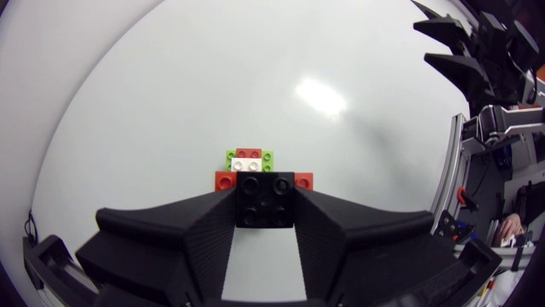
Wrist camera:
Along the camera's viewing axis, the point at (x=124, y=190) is 280 millimetres out.
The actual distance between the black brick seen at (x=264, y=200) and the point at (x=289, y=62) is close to 308 millimetres.
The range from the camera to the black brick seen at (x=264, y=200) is 106 millimetres.
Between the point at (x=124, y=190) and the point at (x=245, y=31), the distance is 402 millimetres.
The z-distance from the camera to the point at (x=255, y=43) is 360 millimetres.
